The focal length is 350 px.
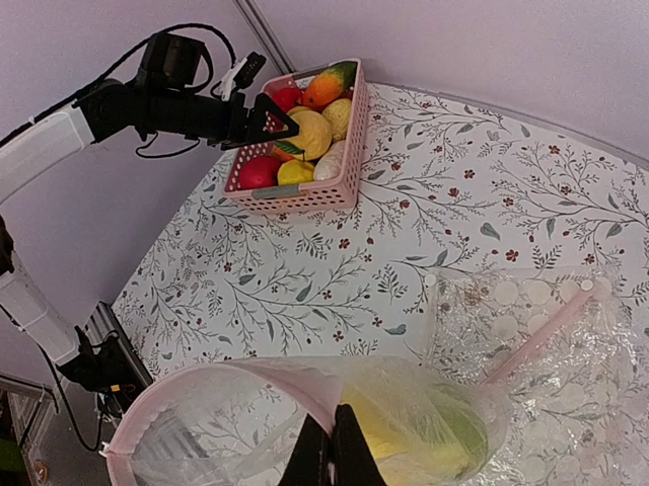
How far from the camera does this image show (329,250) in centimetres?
50.8

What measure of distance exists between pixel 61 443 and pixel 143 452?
29.31 inches

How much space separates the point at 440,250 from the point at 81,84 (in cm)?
67.8

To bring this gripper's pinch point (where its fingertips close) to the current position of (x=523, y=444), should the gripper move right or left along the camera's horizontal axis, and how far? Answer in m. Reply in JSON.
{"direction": "right", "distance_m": 0.215}

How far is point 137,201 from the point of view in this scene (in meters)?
0.68

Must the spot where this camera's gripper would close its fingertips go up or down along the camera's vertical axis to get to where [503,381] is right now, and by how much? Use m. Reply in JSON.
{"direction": "down", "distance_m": 0.106}

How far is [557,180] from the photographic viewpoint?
0.41 m

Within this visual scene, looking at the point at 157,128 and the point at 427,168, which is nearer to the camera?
the point at 157,128

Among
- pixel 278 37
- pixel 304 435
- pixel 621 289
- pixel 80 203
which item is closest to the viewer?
pixel 304 435

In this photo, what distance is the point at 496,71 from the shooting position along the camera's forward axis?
1.511 ft

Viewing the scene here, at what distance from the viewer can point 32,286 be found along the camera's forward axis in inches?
14.23

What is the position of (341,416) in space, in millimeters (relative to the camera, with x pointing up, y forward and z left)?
(-46, 83, -4)

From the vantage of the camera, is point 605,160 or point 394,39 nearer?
point 605,160

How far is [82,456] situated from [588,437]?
86.5cm

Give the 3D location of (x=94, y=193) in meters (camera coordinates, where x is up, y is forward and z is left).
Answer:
(0.097, 0.594, 0.473)

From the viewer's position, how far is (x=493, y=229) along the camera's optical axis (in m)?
0.42

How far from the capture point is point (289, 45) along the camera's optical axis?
728 millimetres

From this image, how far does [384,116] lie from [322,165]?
0.19 meters

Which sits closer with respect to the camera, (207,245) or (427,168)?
(427,168)

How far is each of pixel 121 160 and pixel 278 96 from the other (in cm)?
34.9

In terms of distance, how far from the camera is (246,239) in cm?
58.2

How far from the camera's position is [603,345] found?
11.74 inches

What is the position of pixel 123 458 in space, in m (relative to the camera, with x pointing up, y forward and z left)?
(-0.116, 0.137, 0.108)

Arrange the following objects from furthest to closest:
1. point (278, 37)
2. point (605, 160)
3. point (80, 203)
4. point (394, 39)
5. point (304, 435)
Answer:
1. point (278, 37)
2. point (80, 203)
3. point (394, 39)
4. point (605, 160)
5. point (304, 435)

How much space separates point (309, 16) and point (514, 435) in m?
0.78

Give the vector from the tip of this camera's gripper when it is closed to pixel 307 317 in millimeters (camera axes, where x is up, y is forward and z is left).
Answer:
(-53, 377, 27)

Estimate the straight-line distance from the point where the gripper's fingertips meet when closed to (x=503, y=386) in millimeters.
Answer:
330
